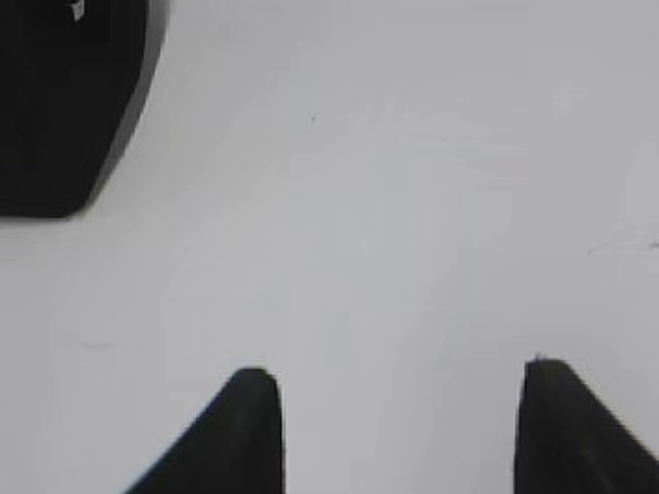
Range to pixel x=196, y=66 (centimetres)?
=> roughly 42.8 centimetres
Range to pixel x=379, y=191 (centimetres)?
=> roughly 38.1 centimetres
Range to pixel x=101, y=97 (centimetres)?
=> roughly 39.0 centimetres
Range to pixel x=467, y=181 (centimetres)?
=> roughly 38.0 centimetres
